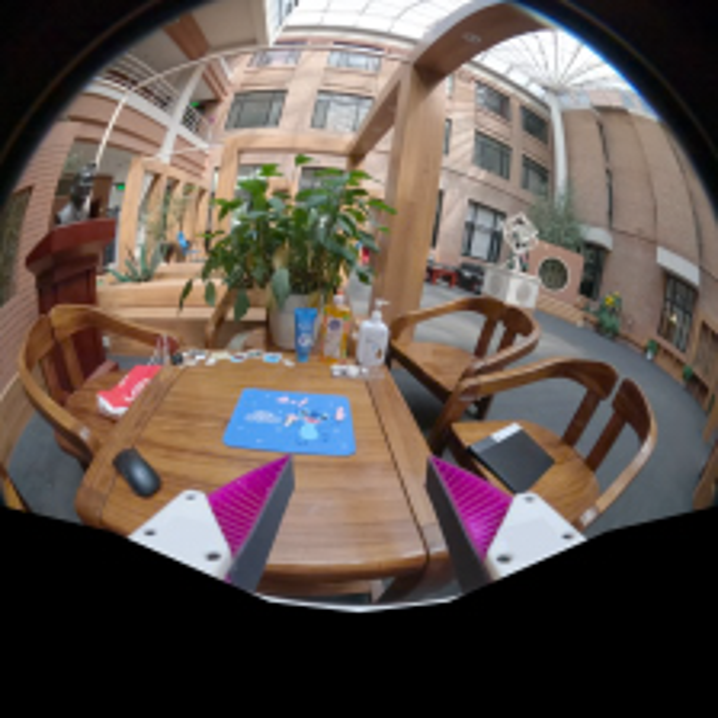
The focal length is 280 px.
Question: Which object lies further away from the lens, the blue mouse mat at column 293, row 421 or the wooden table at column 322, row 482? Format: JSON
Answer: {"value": "blue mouse mat"}

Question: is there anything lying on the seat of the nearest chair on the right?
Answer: Yes, a flat black item is lying on that seat.

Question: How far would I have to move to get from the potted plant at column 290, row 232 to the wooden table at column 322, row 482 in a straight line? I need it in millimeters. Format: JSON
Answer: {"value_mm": 1062}

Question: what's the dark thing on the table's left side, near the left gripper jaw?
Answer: a computer mouse

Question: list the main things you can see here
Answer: A wooden table, wooden chairs, a blue mat, a dark mouse, a red item, a blue tube, bottles, a leafy potted plant, and brick buildings with windows.

